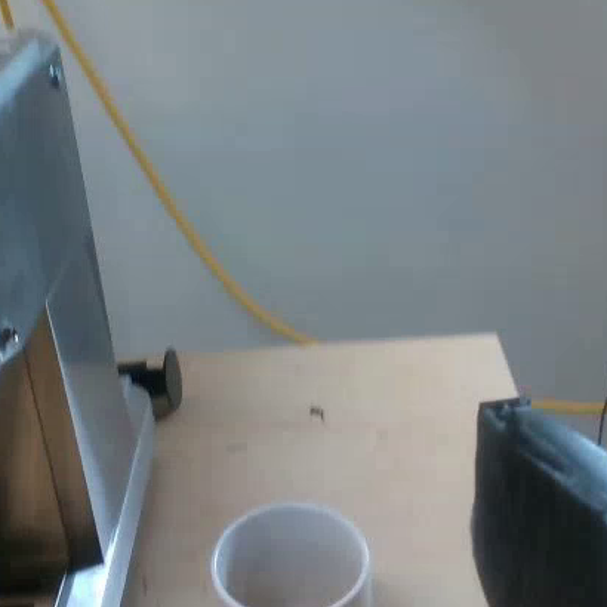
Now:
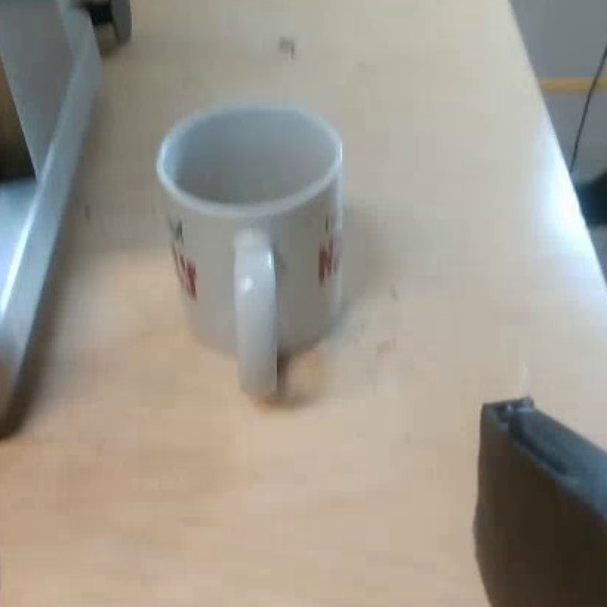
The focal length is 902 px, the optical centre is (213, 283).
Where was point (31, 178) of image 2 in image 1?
[100, 563]
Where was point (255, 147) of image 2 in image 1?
[294, 540]
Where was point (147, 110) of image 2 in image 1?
[196, 476]
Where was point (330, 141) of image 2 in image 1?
[359, 545]
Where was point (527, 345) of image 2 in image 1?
out of view
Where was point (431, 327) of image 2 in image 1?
out of view
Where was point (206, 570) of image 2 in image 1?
out of view
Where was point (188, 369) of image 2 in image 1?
out of view
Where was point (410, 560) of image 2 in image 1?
out of view
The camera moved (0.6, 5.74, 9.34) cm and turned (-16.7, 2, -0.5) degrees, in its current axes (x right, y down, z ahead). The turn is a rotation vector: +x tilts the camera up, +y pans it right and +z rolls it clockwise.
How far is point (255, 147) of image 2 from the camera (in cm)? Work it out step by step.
Same point in image 1: (294, 540)
Lens distortion: small
Without the rotation = (294, 540) rotated by (16.7, -2, 0.5) degrees = (259, 271)
Parallax in y = 271 - 147 = 124 px
Pixels from centre = 271 - 283 = -12 px
Depth = (focal length * move down - pixels from centre * move ahead) / parallax = (902 * 5.74 - (-12) * 9.34) / 124 = (5177.48 - (-112.08)) / 124 = 5289.56 / 124 = 42.7 cm
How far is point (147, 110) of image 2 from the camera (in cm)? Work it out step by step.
Same point in image 1: (196, 476)
Lens distortion: small
Without the rotation = (196, 476) rotated by (16.7, -2, 0.5) degrees = (164, 210)
Parallax in y = 210 - 110 = 100 px
Pixels from centre = 210 - 283 = -73 px
Depth = (focal length * move down - pixels from centre * move ahead) / parallax = (902 * 5.74 - (-73) * 9.34) / 100 = (5177.48 - (-681.82)) / 100 = 5859.3 / 100 = 58.6 cm
